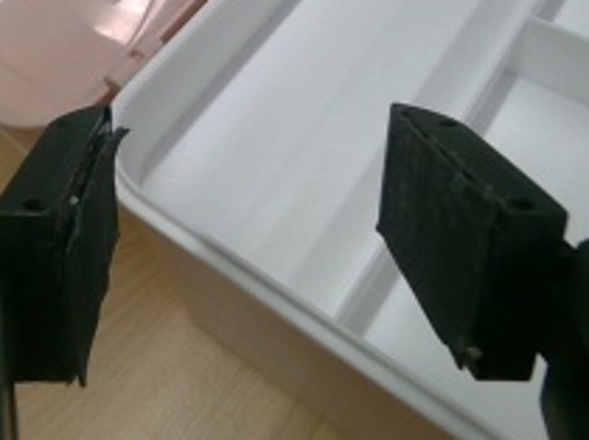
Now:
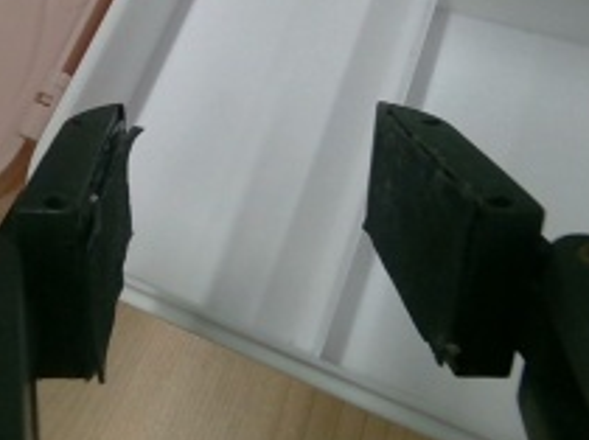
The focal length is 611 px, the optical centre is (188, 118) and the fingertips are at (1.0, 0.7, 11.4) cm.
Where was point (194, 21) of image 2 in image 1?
[274, 43]
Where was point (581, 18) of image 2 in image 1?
out of view
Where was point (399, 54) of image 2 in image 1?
[462, 100]
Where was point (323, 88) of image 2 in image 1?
[384, 117]
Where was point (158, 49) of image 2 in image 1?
[236, 58]
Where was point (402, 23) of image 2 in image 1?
[471, 75]
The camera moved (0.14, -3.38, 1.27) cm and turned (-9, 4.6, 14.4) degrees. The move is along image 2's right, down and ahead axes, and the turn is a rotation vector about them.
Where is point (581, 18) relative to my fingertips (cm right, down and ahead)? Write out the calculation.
Same point in image 1: out of view, so can't triangulate
Depth by eye ≈ 15.5 cm
Right of the camera = (x − centre x) × depth / focal length = (581 − 188) × 15.5 / 611 = 10.0 cm
Down from the camera = (y − centre y) × depth / focal length = (18 − 118) × 15.5 / 611 = -2.5 cm
From the fingertips = (right, down, depth) − fingertips = (10.0, -2.5, 15.5) − (1.0, 0.7, 11.4) = (9.0, -3.2, 4.1) cm
Between the fingers? no
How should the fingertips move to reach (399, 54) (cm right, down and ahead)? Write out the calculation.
Same point in image 1: (462, 100)
Lens distortion: small
Corrected for the turn = (462, 100) rotated by (9, -4.6, -14.4) degrees = (387, -56)
Parallax in y = -56 − 54 = -110 px
Pixels from centre = -56 − 118 = -174 px
Depth = (focal length × move down − pixels from centre × move ahead) / parallax = (611 × (-3.38) − (-174) × 1.27) / (-110) = (-2065.18 − (-220.98)) / (-110) = -1844.2 / (-110) = 16.8 cm
Right of the camera = (x − centre x) × depth / focal length = (399 − 188) × 16.8 / 611 = 5.8 cm
Down from the camera = (y − centre y) × depth / focal length = (54 − 118) × 16.8 / 611 = -1.8 cm
From the fingertips = (right, down, depth) − fingertips = (5.8, -1.8, 16.8) − (1.0, 0.7, 11.4) = (4.8, -2.5, 5.4) cm
Between the fingers? no
